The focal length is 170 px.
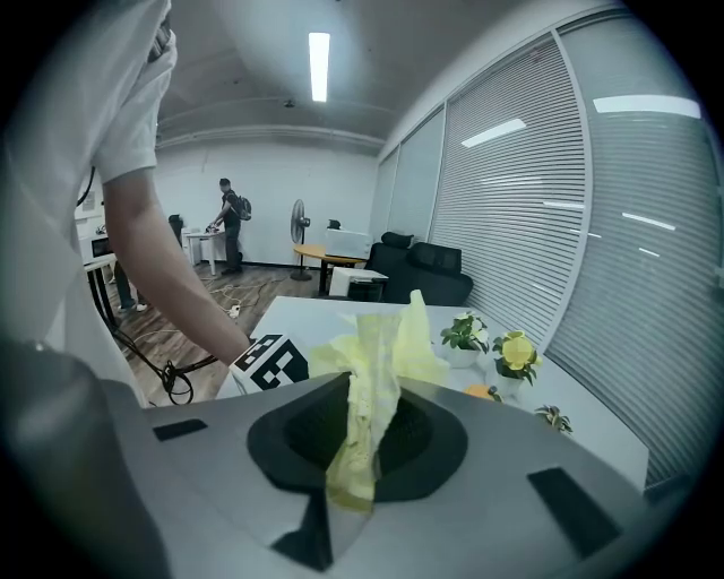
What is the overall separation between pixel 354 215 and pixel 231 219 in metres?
2.336

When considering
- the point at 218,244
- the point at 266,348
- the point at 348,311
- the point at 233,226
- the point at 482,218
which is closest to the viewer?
the point at 266,348

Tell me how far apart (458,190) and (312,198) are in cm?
281.6

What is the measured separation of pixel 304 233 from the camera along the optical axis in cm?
325.6

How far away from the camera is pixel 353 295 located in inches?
49.52

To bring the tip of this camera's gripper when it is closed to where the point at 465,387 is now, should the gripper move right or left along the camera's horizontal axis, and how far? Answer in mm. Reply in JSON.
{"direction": "right", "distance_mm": 254}

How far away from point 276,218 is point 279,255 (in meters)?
0.733

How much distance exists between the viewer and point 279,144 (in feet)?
8.314

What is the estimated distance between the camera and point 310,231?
326.4 centimetres

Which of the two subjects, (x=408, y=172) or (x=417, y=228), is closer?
(x=417, y=228)

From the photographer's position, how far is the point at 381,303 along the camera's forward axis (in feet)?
2.389

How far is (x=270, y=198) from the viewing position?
288.7cm

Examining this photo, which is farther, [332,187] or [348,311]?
[332,187]

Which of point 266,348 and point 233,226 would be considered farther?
point 233,226

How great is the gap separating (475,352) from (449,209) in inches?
43.61

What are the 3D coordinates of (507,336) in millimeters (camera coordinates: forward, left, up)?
(301, -325, -108)

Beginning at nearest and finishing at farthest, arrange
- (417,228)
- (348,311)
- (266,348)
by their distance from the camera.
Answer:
(266,348)
(348,311)
(417,228)

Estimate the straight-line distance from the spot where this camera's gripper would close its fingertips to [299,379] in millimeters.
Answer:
87

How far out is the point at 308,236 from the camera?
10.800ft

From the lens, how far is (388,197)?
7.791 ft

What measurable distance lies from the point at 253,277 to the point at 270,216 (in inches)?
50.25

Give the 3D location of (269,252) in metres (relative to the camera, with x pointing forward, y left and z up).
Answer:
(3.234, 1.859, 0.720)

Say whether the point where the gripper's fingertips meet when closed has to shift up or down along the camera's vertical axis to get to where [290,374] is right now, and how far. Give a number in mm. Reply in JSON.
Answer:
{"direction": "down", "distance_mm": 34}

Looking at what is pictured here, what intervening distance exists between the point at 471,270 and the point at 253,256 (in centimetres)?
370.9

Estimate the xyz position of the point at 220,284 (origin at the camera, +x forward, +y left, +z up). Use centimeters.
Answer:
(220.3, 216.5, 5.1)

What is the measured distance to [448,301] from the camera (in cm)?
88.3

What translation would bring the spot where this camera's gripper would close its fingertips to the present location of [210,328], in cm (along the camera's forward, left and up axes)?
(5.7, 17.2, 0.4)
